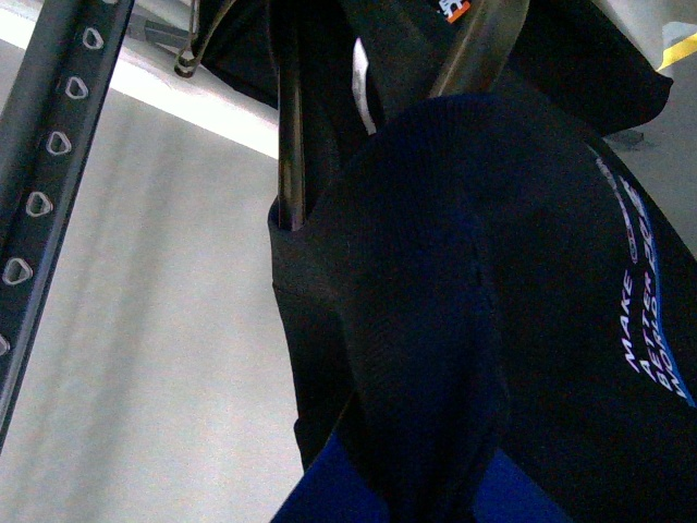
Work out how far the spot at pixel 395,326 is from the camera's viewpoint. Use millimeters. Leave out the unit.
69
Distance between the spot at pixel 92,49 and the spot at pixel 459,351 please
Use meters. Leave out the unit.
0.417
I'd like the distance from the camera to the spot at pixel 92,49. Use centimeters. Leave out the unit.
35.7
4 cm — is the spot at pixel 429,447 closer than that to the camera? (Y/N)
N
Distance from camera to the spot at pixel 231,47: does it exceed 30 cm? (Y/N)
Y
